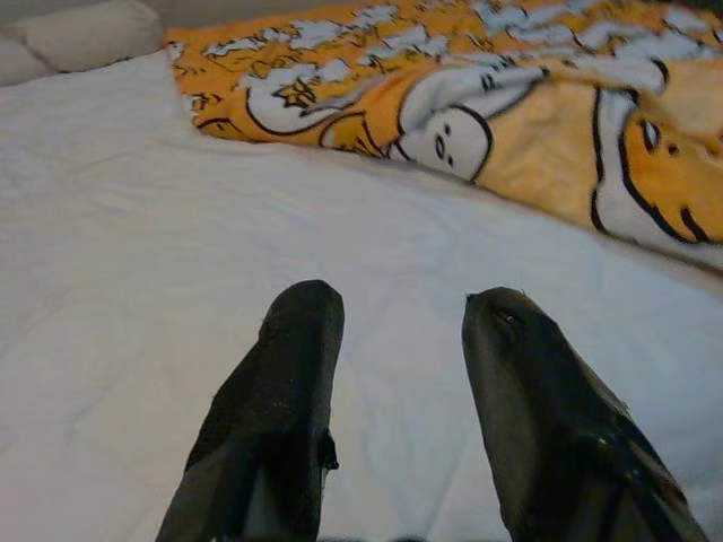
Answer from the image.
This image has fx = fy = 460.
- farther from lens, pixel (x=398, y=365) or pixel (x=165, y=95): pixel (x=165, y=95)
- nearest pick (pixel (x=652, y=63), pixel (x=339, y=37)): pixel (x=652, y=63)
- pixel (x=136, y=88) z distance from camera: 839 millimeters
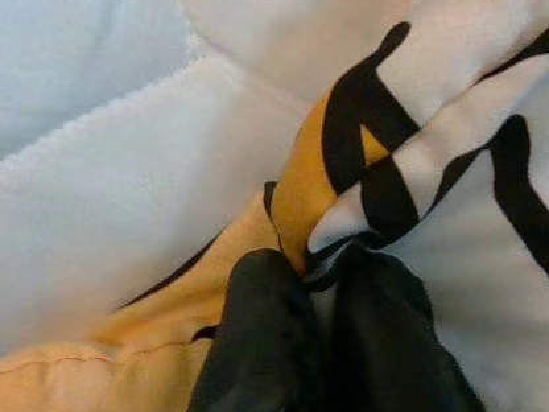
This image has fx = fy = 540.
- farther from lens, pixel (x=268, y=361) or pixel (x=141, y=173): pixel (x=141, y=173)
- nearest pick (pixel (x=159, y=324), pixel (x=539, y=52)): pixel (x=539, y=52)
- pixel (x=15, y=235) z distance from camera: 108 millimeters
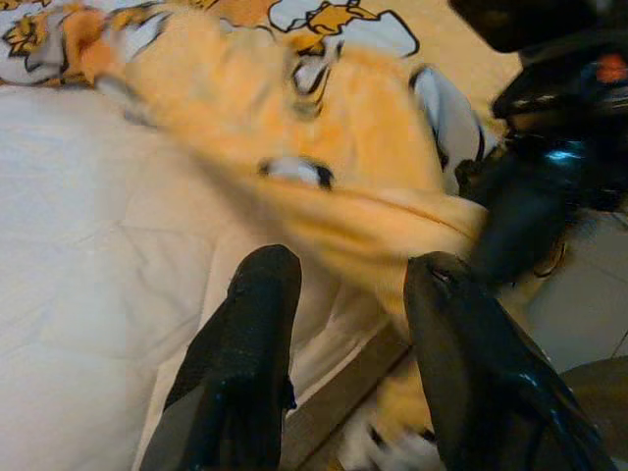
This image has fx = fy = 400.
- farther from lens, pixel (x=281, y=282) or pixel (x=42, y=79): pixel (x=42, y=79)
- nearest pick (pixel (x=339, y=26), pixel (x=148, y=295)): pixel (x=148, y=295)
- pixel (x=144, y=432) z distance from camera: 277 millimeters
